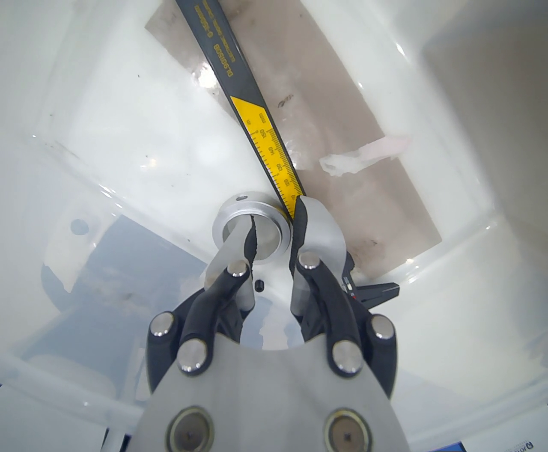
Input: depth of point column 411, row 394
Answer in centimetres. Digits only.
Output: 29.2
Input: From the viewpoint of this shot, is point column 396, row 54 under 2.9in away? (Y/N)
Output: N
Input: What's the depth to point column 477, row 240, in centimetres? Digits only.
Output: 15.1
